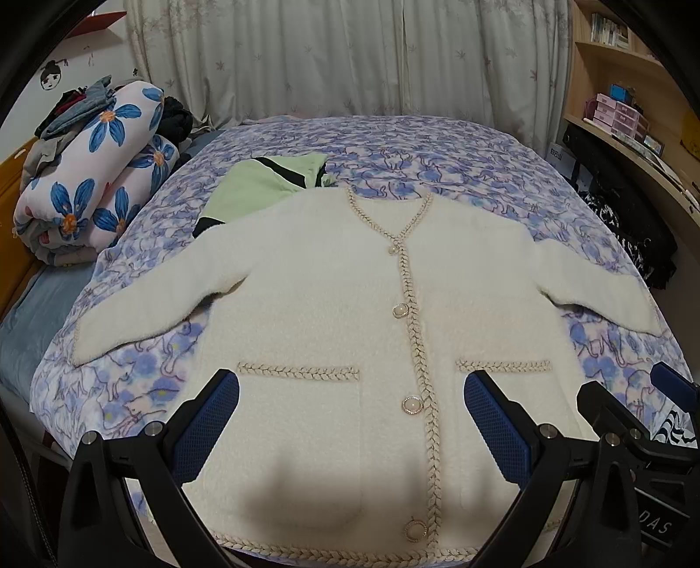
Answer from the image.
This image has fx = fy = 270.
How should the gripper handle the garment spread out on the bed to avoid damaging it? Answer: Grip the fabric gently, without snagging it
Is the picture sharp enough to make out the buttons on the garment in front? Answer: Yes, they are clear
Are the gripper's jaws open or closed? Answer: Open
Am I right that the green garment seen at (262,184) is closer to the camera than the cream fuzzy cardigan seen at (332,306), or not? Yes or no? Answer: no
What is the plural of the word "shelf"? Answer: Shelves
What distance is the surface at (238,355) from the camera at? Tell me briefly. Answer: It's about 31.6 cm away.
